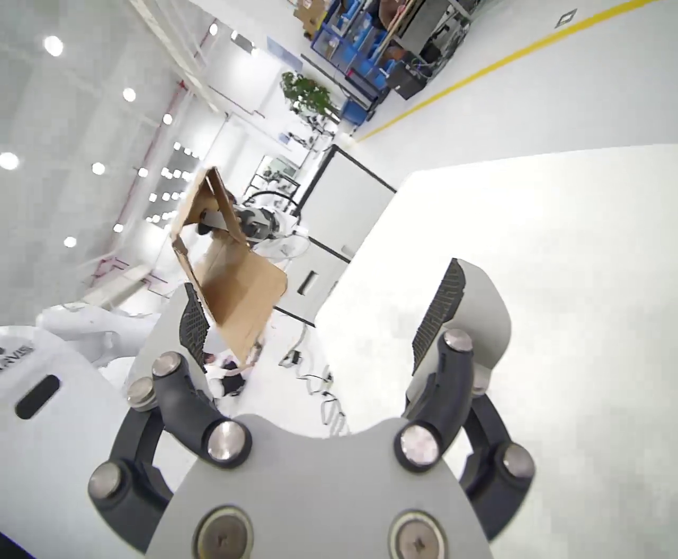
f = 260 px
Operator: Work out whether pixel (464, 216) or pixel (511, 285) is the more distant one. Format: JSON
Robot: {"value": "pixel (464, 216)"}
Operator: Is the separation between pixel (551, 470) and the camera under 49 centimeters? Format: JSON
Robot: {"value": true}
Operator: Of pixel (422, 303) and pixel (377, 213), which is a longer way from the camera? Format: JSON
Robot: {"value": "pixel (377, 213)"}
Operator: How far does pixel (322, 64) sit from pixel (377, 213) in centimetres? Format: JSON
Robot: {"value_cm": 515.5}
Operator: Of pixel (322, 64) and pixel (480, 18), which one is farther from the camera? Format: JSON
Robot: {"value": "pixel (322, 64)"}
